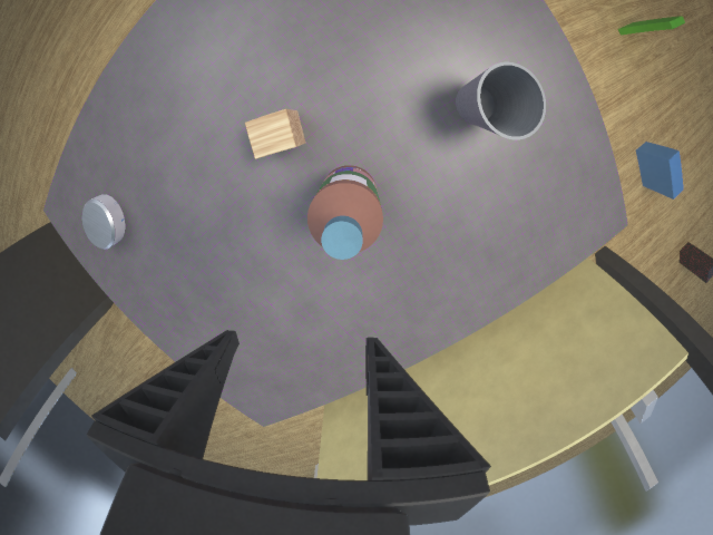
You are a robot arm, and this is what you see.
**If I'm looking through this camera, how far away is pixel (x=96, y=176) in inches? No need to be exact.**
13

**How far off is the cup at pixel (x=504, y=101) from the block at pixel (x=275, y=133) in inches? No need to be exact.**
10

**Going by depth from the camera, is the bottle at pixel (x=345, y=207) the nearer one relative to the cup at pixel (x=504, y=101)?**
yes

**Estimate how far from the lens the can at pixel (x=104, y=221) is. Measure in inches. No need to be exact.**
13

